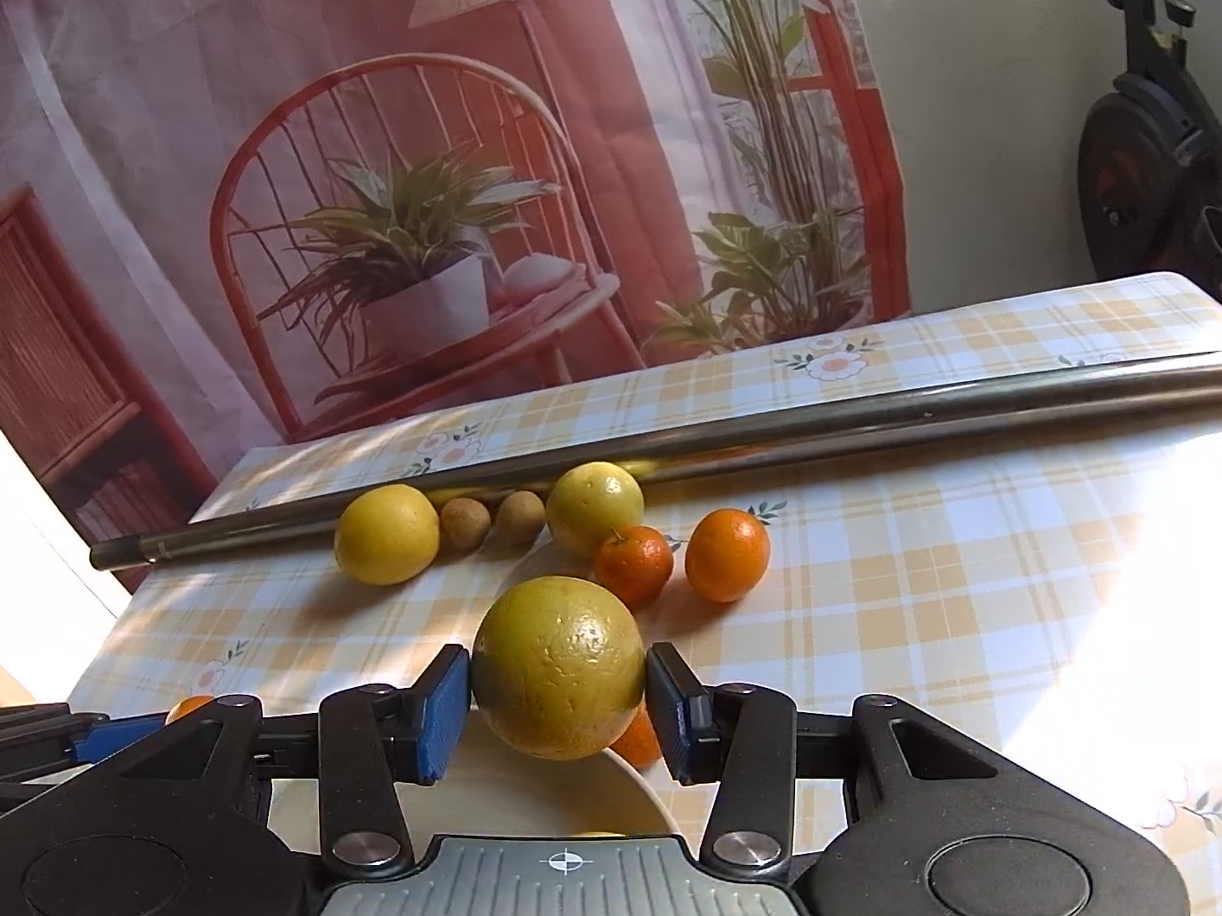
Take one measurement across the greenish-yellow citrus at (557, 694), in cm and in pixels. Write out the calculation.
Physical size ≈ 4.1 cm
Edges: (557, 575), (557, 760)
Apparent size = 760 − 575 = 185 px
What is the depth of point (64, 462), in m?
0.585
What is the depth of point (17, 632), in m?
0.899
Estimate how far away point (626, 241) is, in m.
0.721
